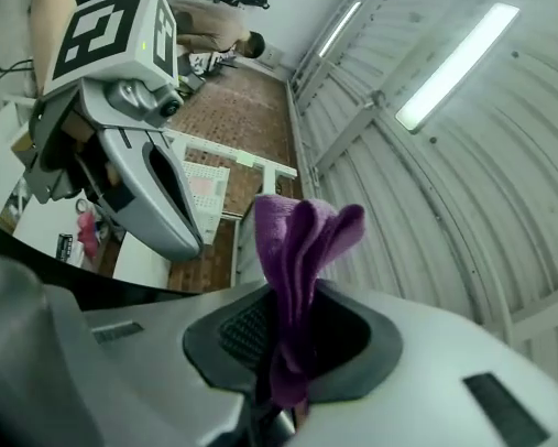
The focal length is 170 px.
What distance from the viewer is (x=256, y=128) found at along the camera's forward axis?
2.054 m

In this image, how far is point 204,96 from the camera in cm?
191.1

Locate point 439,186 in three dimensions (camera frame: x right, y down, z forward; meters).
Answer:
(1.071, -0.219, 0.802)

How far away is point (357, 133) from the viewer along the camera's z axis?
154.0cm

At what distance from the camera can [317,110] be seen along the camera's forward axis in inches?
100.49

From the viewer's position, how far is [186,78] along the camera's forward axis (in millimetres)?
1263

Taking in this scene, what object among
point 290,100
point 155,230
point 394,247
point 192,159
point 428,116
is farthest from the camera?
point 290,100

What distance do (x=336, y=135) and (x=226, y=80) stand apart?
247.2 cm

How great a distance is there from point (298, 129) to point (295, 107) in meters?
1.063

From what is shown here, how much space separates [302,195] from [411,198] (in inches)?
44.07

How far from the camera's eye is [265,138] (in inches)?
79.65

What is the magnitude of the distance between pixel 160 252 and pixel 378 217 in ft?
4.915

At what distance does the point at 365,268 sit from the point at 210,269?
1.216 meters

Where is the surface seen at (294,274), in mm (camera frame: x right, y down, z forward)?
(7, 26, 82)

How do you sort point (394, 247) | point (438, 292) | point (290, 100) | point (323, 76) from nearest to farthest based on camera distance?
point (438, 292) → point (394, 247) → point (323, 76) → point (290, 100)

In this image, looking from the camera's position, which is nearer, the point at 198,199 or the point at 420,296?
the point at 198,199

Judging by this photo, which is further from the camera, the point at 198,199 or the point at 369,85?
the point at 369,85

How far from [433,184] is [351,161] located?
95.6 centimetres

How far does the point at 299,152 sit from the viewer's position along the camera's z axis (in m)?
2.056

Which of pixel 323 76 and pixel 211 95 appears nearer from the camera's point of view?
pixel 211 95

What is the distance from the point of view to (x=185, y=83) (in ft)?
4.296

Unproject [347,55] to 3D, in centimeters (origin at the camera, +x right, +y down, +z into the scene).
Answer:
(111.2, -284.6, 184.6)

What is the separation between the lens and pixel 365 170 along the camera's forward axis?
1.453 metres
